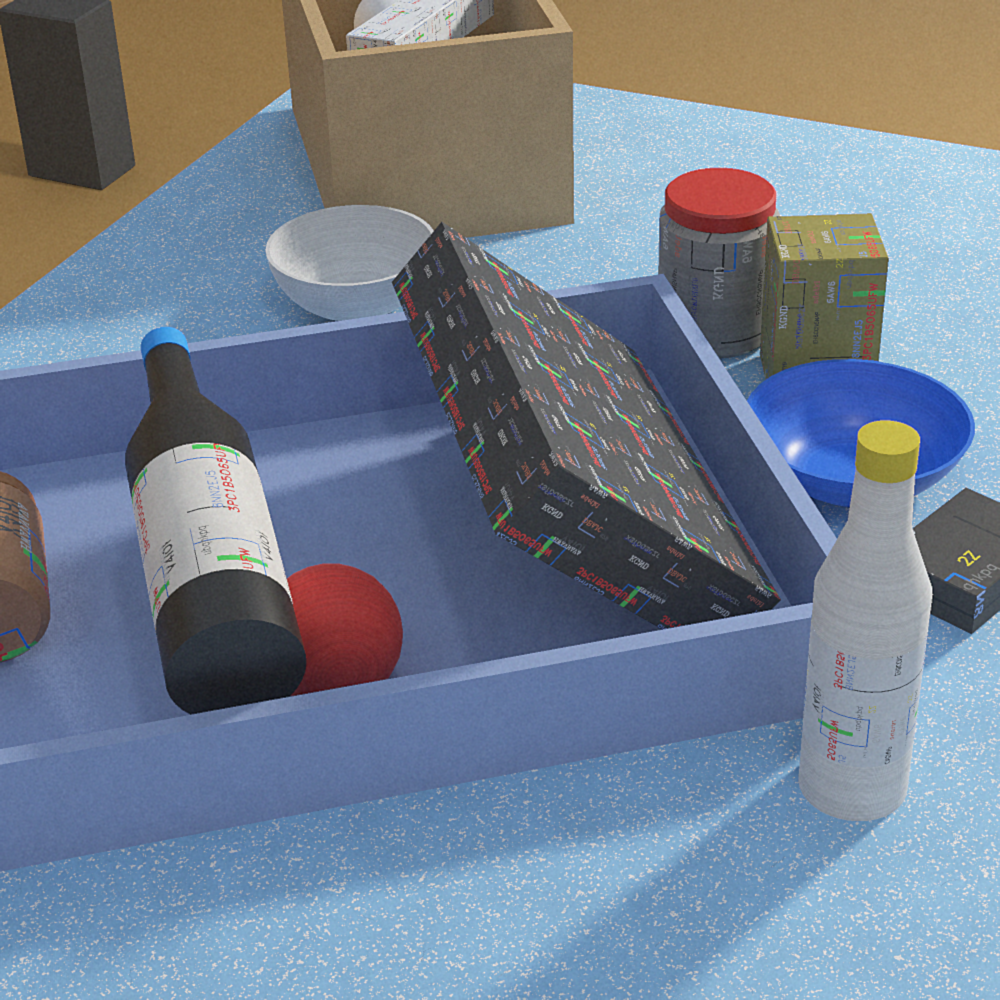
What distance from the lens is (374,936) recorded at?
3.289 ft

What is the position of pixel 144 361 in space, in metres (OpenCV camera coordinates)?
(-0.227, -0.088, 1.242)

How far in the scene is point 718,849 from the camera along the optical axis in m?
1.046

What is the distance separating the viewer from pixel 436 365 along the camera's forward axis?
1209 mm

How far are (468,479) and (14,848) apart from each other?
0.426m

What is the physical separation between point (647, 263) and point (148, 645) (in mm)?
583

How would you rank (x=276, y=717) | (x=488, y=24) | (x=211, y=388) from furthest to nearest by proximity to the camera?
(x=488, y=24) → (x=211, y=388) → (x=276, y=717)

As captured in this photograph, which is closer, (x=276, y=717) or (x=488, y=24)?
(x=276, y=717)

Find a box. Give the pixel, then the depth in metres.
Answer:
(574, 442), 1.108 metres

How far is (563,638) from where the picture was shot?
1.189 metres

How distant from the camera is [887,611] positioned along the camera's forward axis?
0.978 metres

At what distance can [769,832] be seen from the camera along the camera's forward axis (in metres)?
1.055

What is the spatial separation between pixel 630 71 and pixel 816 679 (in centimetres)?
307.9

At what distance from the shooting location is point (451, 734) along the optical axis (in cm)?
107.0

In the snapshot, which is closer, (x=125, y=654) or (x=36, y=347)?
(x=125, y=654)

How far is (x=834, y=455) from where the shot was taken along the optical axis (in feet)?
4.397

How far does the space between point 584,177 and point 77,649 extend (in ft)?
2.363

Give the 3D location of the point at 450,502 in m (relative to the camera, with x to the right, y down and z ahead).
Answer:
(-0.033, 0.002, 1.310)
